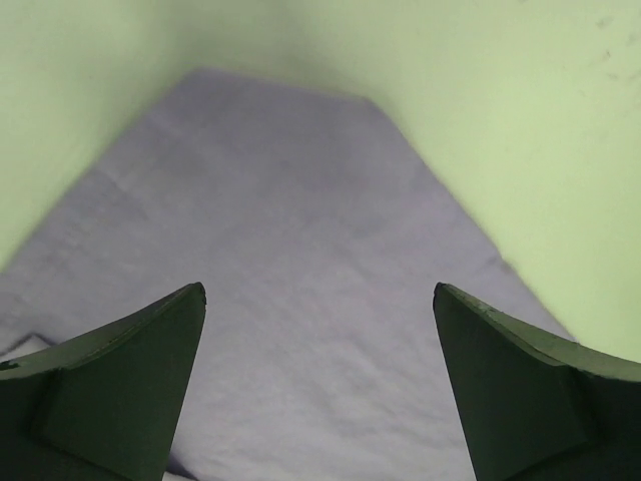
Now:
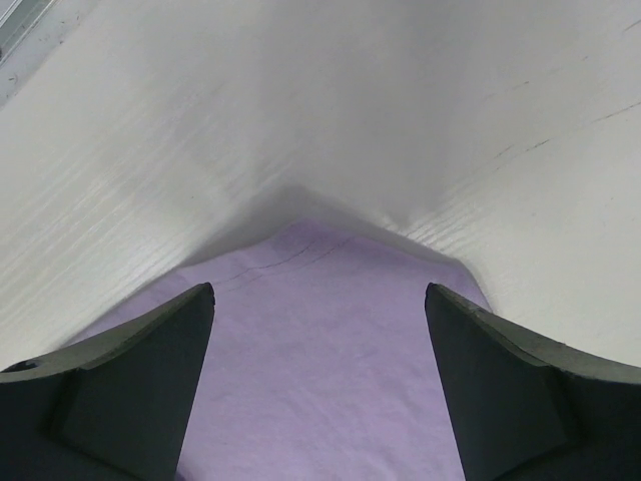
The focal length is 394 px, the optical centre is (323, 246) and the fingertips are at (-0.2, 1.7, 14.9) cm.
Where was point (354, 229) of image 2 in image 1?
[253, 70]
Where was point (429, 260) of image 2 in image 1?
[336, 95]
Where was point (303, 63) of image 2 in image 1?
out of view
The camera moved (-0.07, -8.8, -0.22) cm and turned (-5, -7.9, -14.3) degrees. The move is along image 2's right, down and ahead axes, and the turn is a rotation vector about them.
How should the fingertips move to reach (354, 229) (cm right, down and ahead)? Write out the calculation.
Same point in image 1: (253, 70)
Lens distortion: small
Corrected for the turn = (253, 70) rotated by (5, 7.9, 14.3) degrees = (357, 23)
Parallax in y = 23 - 229 = -206 px
Pixels from centre = 23 - 246 = -223 px
Depth = (focal length * move down - pixels from centre * move ahead) / parallax = (394 * (-8.8) - (-223) * (-0.22)) / (-206) = (-3467.2 - 49.06) / (-206) = -3516.26 / (-206) = 17.1 cm
Right of the camera = (x - centre x) * depth / focal length = (354 - 323) * 17.1 / 394 = 1.3 cm
Down from the camera = (y - centre y) * depth / focal length = (229 - 246) * 17.1 / 394 = -0.7 cm
From the fingertips = (right, down, depth) - fingertips = (1.3, -0.7, 17.1) - (-0.2, 1.7, 14.9) = (1.5, -2.4, 2.2) cm
If I closed now, would that point be between the fingertips? no
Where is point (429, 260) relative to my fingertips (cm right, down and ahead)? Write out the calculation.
Same point in image 1: (336, 95)
Lens distortion: small
Corrected for the turn = (336, 95) rotated by (5, 7.9, 14.3) degrees = (436, 66)
Parallax in y = 66 - 260 = -194 px
Pixels from centre = 66 - 246 = -180 px
Depth = (focal length * move down - pixels from centre * move ahead) / parallax = (394 * (-8.8) - (-180) * (-0.22)) / (-194) = (-3467.2 - 39.6) / (-194) = -3506.8 / (-194) = 18.1 cm
Right of the camera = (x - centre x) * depth / focal length = (429 - 323) * 18.1 / 394 = 4.9 cm
Down from the camera = (y - centre y) * depth / focal length = (260 - 246) * 18.1 / 394 = 0.6 cm
From the fingertips = (right, down, depth) - fingertips = (4.9, 0.6, 18.1) - (-0.2, 1.7, 14.9) = (5.1, -1.1, 3.2) cm
If I closed now, would that point be between the fingertips? no
